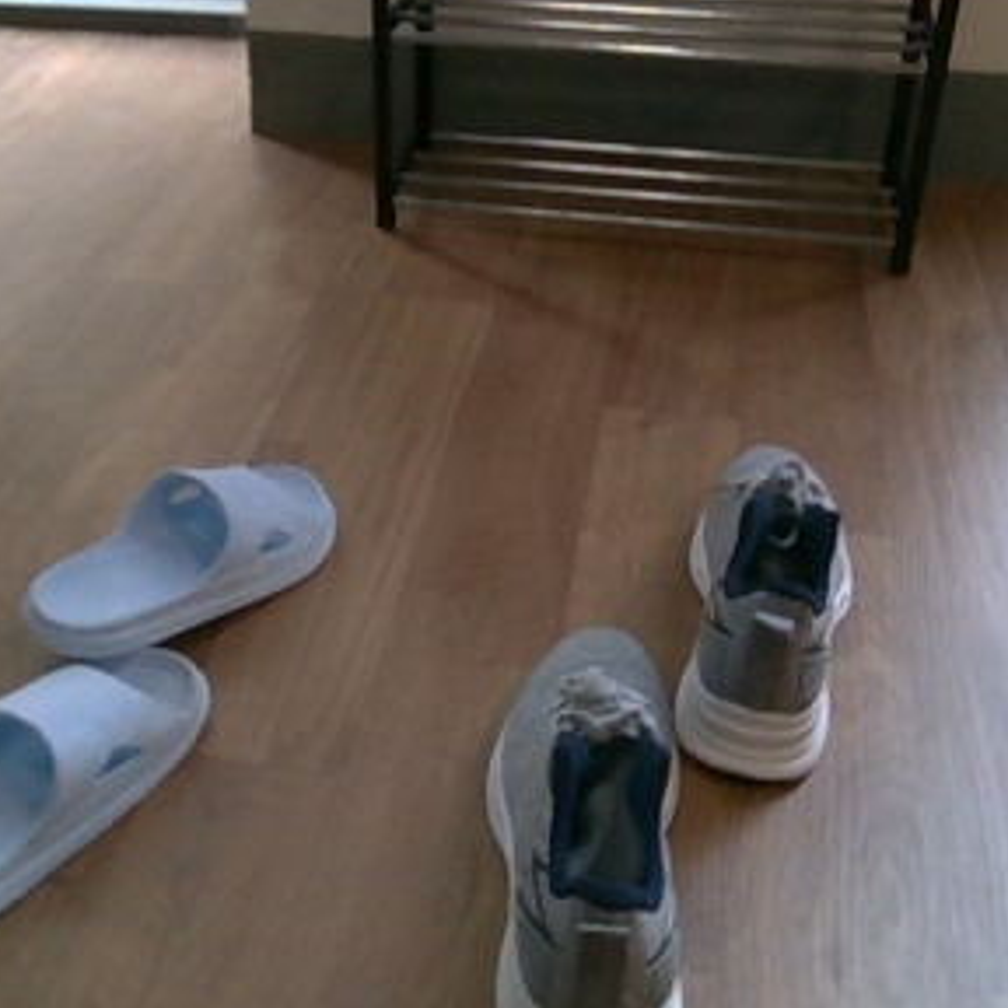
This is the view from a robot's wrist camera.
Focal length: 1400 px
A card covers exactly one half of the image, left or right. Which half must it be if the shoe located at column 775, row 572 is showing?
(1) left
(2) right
(1)

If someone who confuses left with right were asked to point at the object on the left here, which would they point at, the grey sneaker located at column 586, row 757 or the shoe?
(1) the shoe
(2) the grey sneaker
(1)

